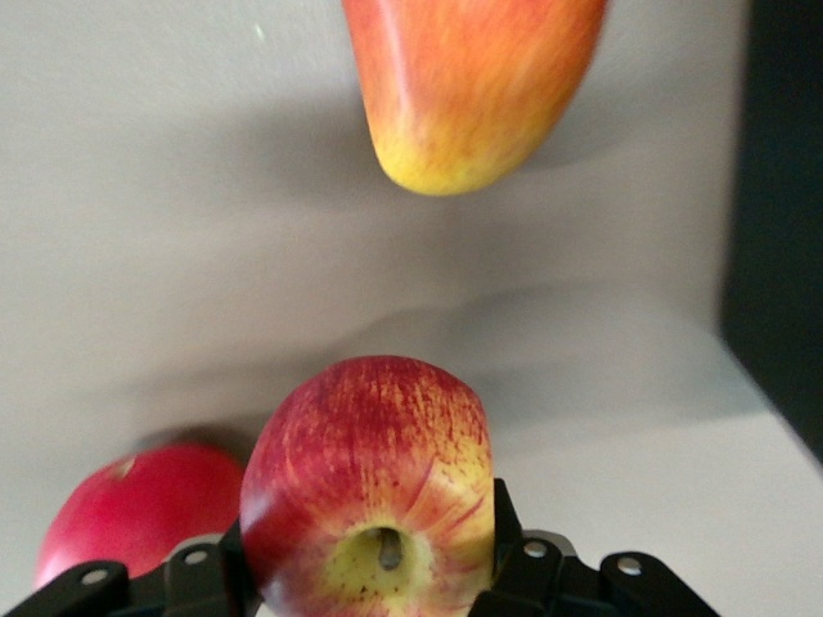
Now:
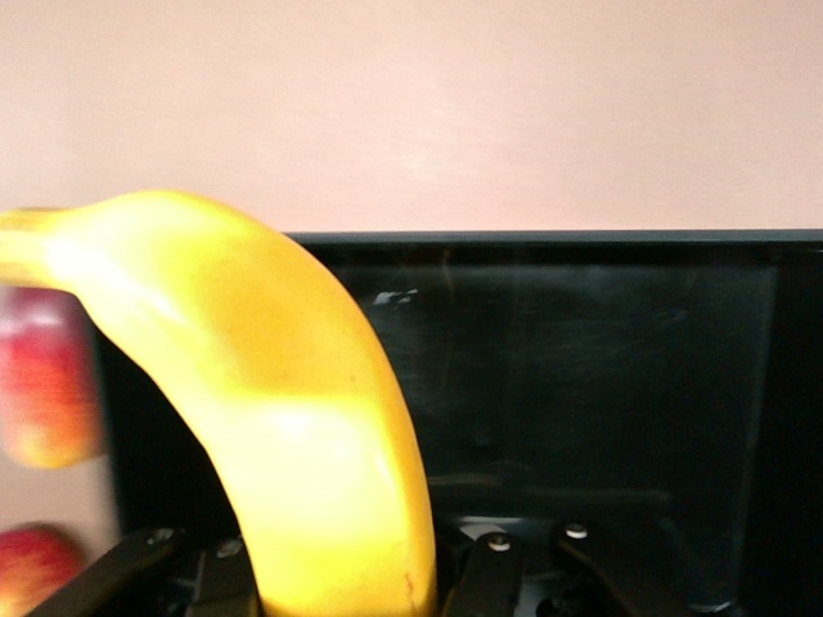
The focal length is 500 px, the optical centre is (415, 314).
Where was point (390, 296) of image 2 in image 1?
out of view
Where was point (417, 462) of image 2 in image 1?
moved
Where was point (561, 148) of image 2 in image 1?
out of view
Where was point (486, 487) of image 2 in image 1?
out of view
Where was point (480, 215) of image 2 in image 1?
out of view
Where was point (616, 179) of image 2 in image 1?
out of view
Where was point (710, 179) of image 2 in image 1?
out of view
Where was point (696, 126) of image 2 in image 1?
out of view
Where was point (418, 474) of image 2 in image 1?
moved
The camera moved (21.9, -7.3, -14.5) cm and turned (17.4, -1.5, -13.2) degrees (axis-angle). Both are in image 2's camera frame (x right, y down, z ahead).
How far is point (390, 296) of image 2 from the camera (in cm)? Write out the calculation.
Match in image 1: out of view, so can't triangulate
Estimated depth ≈ 27.6 cm
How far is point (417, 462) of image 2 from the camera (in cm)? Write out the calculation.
Match in image 1: it moved, so can't triangulate
Estimated depth ≈ 9.6 cm
